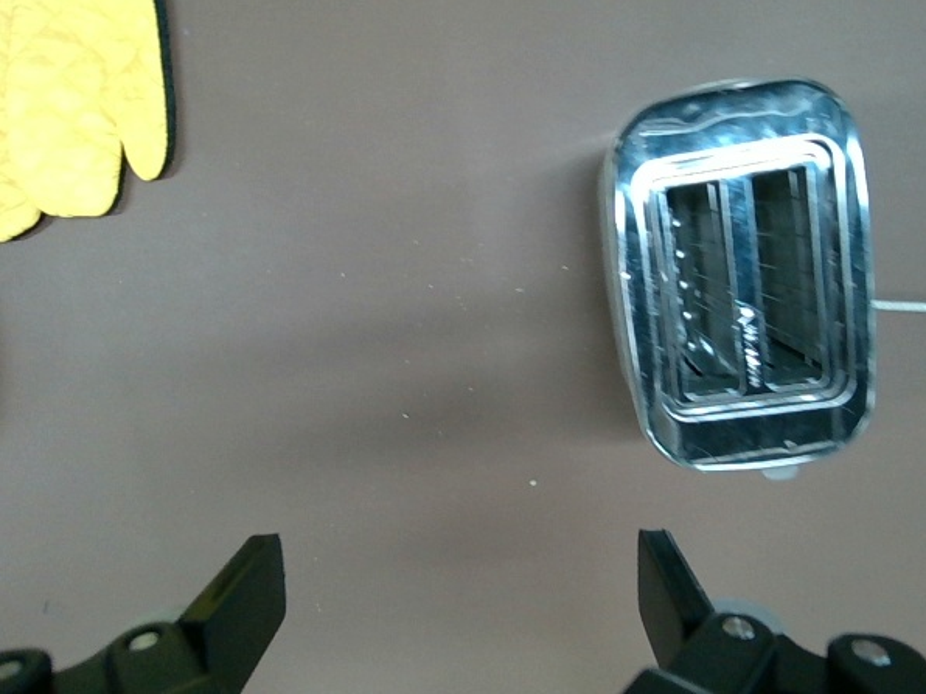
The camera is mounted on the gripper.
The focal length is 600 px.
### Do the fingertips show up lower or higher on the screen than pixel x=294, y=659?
higher

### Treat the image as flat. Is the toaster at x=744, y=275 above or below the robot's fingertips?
above

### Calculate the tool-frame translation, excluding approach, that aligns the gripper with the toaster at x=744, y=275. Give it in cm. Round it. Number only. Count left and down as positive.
(-17, -6)

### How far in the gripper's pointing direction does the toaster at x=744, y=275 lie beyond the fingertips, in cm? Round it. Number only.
23

